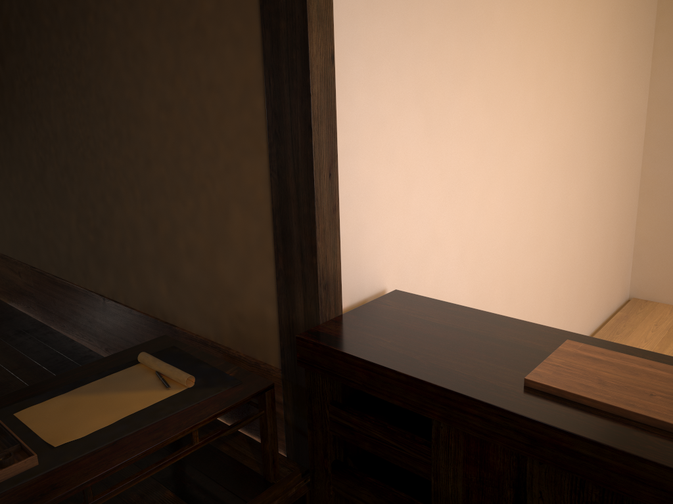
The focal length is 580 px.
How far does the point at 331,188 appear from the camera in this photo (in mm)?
1690

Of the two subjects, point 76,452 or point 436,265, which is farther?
point 436,265

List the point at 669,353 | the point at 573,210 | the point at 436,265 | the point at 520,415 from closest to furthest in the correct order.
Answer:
the point at 520,415 < the point at 436,265 < the point at 573,210 < the point at 669,353

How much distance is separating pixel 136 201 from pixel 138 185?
0.08 metres

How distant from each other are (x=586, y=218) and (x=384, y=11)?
229 cm

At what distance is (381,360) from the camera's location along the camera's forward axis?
4.89 feet

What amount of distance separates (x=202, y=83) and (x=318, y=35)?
51 cm

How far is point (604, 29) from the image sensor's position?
332cm

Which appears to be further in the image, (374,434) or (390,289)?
(390,289)

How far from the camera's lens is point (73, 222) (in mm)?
2748

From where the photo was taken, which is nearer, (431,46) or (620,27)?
(431,46)

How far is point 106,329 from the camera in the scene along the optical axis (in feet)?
8.92

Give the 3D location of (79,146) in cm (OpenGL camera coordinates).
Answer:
(-112, 39, -255)

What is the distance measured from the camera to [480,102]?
235 centimetres

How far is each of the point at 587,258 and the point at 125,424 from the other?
3016 millimetres

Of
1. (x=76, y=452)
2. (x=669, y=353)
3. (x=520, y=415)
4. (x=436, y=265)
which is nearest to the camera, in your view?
(x=520, y=415)

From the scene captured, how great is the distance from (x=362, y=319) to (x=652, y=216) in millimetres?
3457

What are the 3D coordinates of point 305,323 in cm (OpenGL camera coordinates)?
(-9, -27, -178)

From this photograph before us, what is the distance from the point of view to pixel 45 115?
2714mm

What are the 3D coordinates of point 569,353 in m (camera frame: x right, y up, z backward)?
(0.58, -0.30, -1.45)

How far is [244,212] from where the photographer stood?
6.19ft

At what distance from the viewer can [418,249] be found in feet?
7.07

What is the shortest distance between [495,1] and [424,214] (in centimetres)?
93
